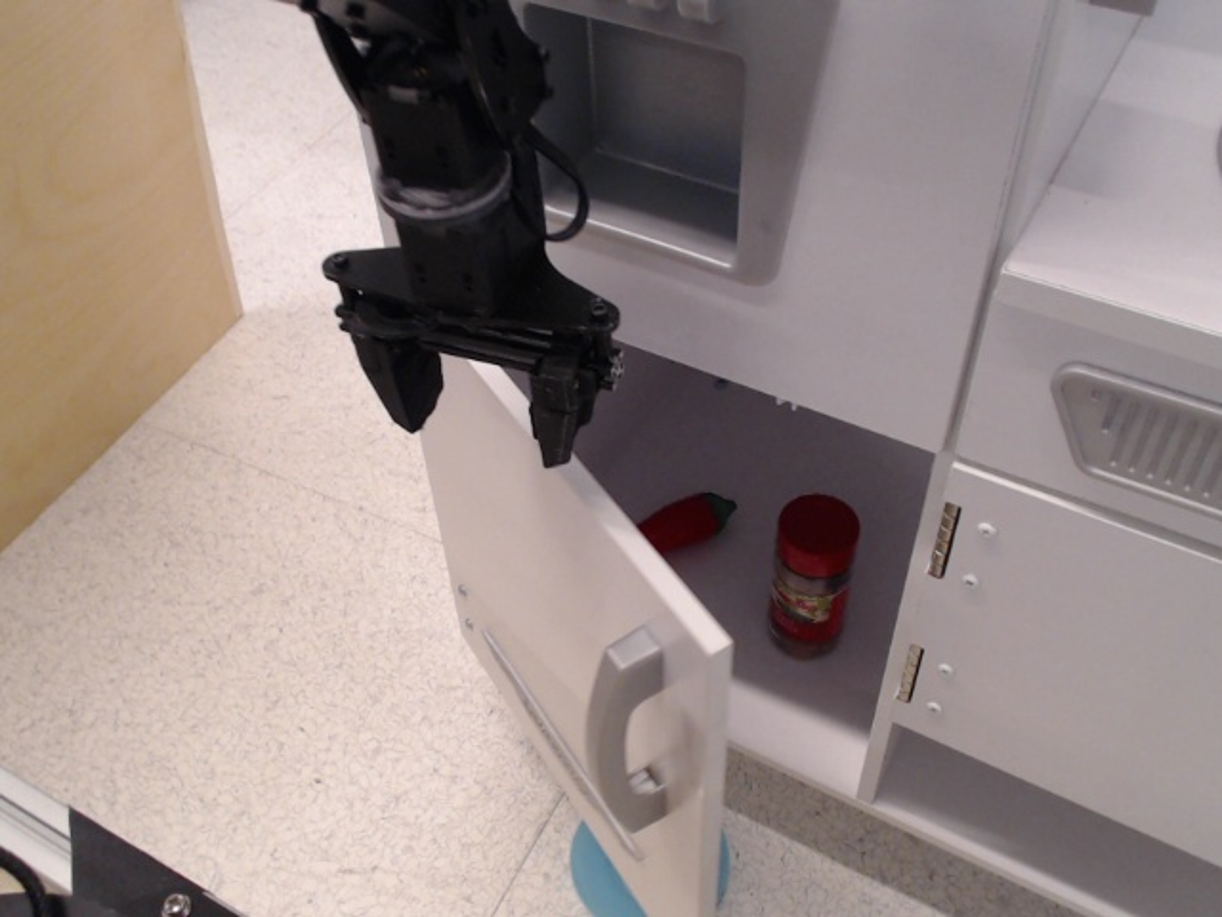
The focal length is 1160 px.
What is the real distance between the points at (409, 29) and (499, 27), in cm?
3.5
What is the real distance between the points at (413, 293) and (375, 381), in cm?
4.9
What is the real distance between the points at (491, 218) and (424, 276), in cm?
3.0
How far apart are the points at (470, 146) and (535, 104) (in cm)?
2.9
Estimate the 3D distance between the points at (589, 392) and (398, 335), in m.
0.068
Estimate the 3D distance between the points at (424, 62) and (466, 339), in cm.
9.7
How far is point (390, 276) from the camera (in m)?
0.378
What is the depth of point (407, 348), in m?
0.401
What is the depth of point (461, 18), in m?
0.282
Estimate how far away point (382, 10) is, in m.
0.259
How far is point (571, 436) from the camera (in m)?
0.391
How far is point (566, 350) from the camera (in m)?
0.369
